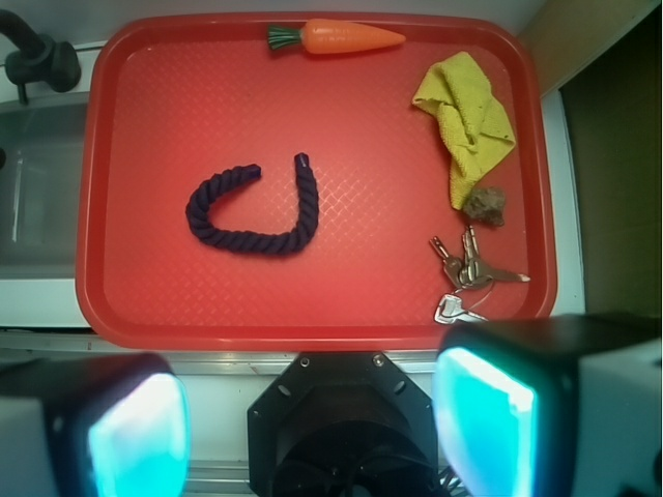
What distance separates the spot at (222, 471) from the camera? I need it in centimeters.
It's about 27.8 cm away.
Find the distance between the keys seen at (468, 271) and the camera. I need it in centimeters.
The camera is 28.7 cm from the keys seen at (468, 271).
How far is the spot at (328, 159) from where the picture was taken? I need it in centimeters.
I'd say 29.9 cm.
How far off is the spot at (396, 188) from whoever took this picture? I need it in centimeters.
Roughly 29.8 cm from the viewpoint.
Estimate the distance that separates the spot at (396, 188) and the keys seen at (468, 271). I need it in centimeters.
That's roughly 9.4 cm.
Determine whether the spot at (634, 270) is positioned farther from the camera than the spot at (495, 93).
no
